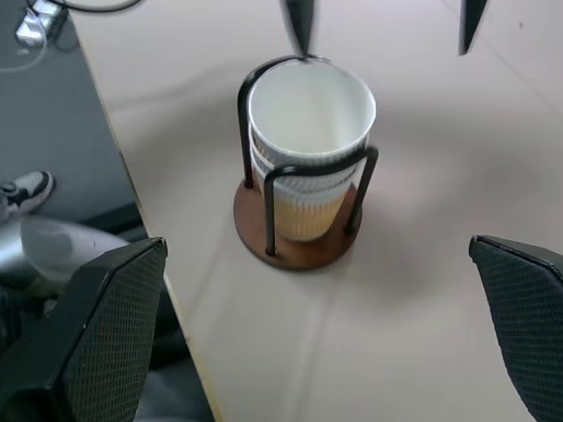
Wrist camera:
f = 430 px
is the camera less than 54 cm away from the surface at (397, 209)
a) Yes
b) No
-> a
